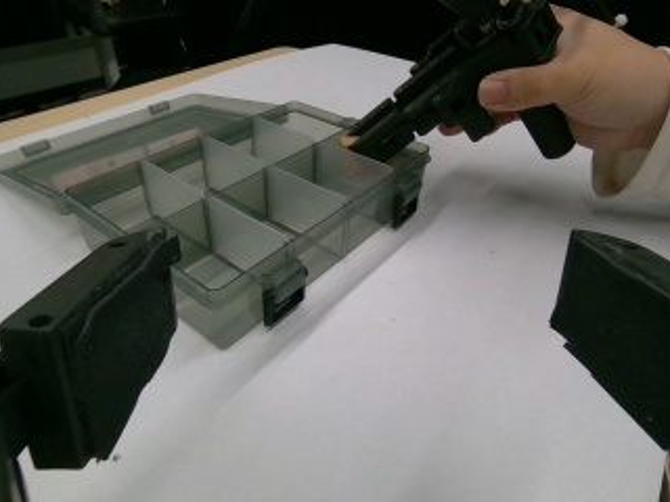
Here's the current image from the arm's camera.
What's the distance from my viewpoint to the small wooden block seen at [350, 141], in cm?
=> 31.3
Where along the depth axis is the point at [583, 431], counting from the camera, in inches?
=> 7.6
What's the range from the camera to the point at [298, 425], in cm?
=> 19.0
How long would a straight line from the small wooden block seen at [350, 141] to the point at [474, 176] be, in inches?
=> 4.8
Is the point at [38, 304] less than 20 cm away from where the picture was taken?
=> Yes
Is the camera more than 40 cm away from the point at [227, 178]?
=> No
